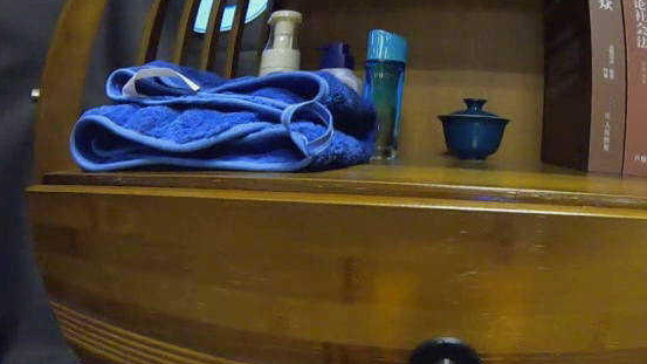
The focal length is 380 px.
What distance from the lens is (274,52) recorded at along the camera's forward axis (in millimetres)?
392

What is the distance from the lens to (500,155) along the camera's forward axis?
44.7 cm

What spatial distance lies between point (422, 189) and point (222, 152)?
0.360 ft

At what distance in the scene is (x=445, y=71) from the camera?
1.513 ft

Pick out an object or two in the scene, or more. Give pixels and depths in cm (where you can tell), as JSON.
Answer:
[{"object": "folded blue towel", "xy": [219, 123], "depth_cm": 19.3}, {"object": "countertop", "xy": [511, 184]}, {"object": "pump bottle", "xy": [281, 43], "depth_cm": 39.5}, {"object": "small lidded cup", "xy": [473, 130], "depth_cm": 34.8}, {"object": "teal bottle", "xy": [385, 90], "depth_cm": 35.5}]

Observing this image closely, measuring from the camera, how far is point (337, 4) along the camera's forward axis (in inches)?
19.62

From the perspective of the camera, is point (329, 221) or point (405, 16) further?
point (405, 16)

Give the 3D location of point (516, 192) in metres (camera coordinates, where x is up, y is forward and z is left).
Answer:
(-0.003, 0.123, -0.068)

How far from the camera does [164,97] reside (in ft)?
0.720

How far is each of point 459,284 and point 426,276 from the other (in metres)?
0.012

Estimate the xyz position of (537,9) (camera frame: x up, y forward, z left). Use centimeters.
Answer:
(28.1, 41.2, -26.1)

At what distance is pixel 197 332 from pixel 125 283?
0.162 ft

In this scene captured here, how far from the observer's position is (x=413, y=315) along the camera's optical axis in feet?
0.419

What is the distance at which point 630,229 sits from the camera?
0.101m

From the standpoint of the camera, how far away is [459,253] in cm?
12.2

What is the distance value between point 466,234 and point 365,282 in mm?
41

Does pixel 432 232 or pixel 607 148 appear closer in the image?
pixel 432 232

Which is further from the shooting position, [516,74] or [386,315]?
[516,74]
